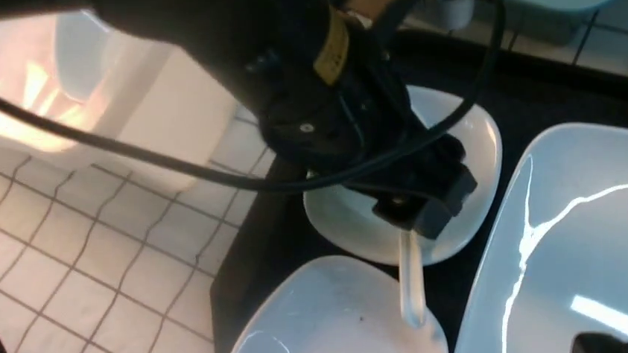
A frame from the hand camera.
Determine whether point <271, 349> or point <404, 68> is closer to the camera.
Point <271, 349>.
I'm wondering how far point <141, 264> is from point <121, 55>. A rough figure will do.
170 mm.
Estimate the distance that separates point <404, 68> and point <161, 97>. A rough figure will do.
177 mm.
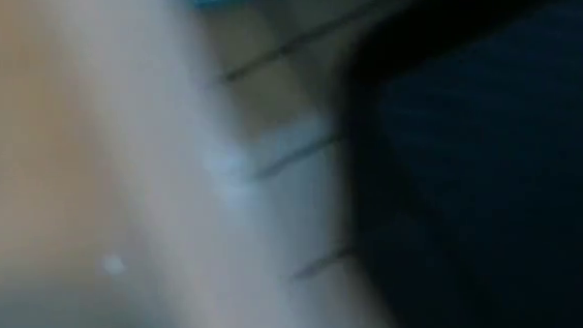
Determine whether point <346, 145> or point <267, 269> is closer to the camera.
Point <267, 269>.
I'm wondering how far point <346, 145> is from point <273, 281>. A rough figure will do.
137 mm.
Estimate the distance that separates point <41, 57> and point <267, 269>. A rough figure will do.
182 mm.
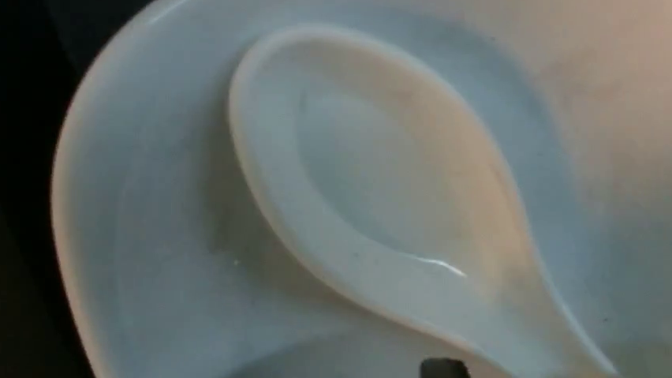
I'm wondering how far point <529, 290> is from point <367, 43>. A rough figure will do.
57 mm.
Estimate the distance that separates point <517, 137> and point <409, 55>. A rough figure will do.
27 mm.
